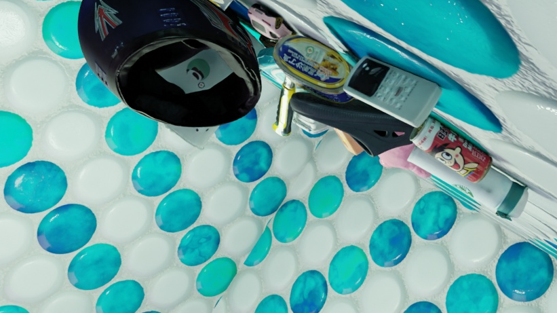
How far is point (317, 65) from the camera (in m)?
0.969
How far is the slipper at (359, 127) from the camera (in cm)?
106.1
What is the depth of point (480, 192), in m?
1.093
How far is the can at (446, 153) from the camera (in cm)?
102.3
